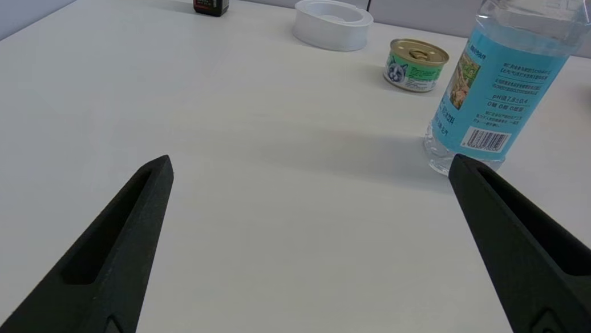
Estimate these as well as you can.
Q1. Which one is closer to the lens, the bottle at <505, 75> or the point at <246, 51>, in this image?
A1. bottle at <505, 75>

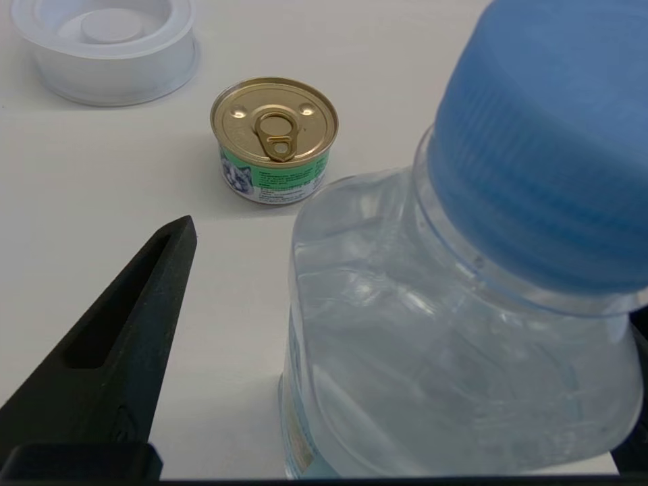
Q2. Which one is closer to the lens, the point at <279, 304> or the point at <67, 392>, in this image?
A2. point at <67, 392>

